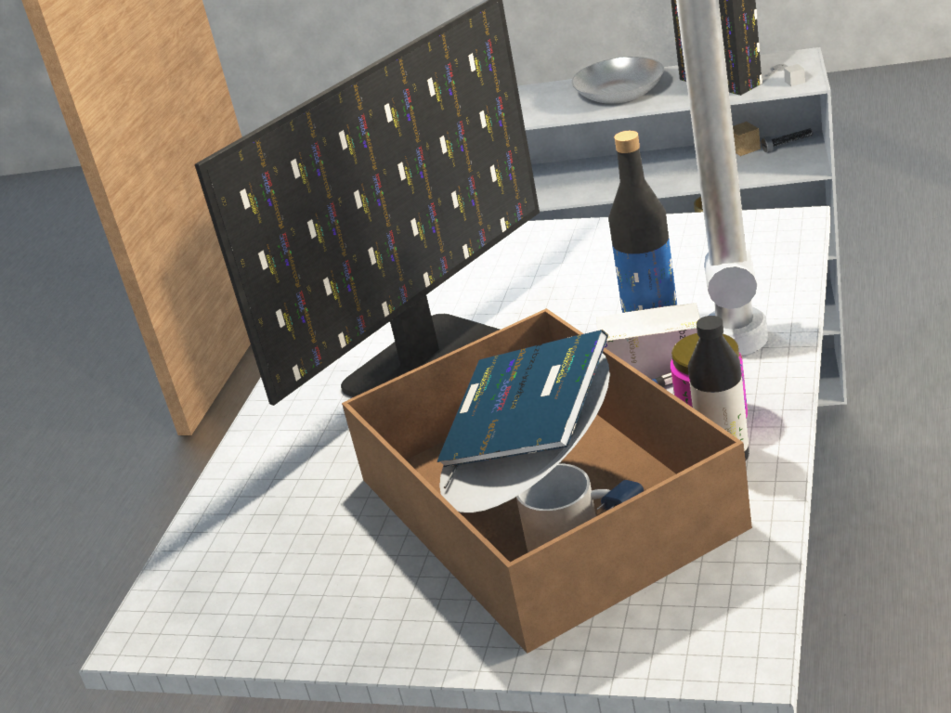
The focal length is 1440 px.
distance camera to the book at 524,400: 1.6 meters.
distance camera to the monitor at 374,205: 1.9 meters.
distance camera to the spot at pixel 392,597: 1.6 meters.
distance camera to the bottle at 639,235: 1.9 meters.
